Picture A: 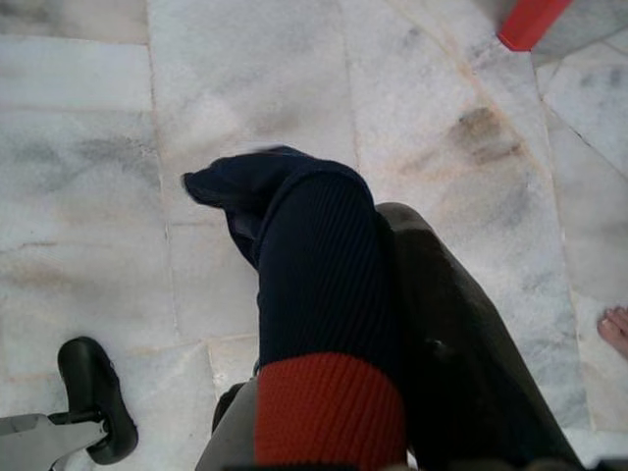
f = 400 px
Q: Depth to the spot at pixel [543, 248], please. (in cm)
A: 67.5 cm
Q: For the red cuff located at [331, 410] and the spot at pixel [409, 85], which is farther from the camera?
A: the spot at pixel [409, 85]
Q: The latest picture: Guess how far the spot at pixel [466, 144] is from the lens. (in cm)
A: 68.0 cm
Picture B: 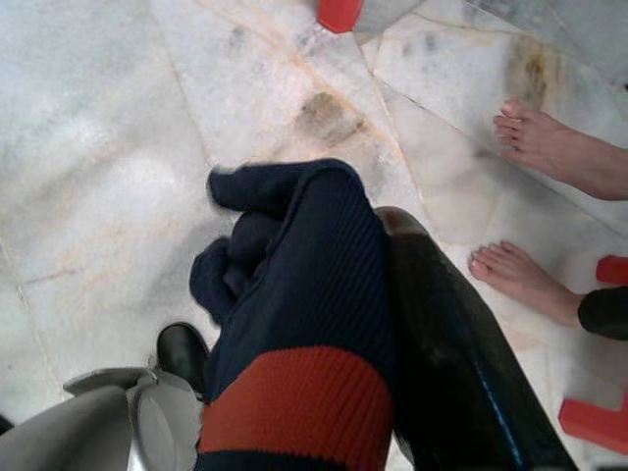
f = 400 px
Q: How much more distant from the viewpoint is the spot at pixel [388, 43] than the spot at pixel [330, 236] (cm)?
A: 67.5 cm
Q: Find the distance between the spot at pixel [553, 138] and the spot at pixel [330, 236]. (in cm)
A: 66.9 cm
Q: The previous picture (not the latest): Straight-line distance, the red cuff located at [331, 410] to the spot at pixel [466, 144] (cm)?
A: 66.7 cm
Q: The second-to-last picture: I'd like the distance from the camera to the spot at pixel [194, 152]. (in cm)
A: 64.6 cm
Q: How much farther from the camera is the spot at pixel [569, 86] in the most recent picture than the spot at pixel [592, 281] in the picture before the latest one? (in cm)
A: 14.4 cm
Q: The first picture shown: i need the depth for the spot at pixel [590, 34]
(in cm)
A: 70.6 cm
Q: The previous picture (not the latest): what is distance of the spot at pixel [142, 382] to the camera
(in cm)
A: 61.4 cm
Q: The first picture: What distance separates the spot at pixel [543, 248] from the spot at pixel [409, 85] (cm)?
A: 36.2 cm
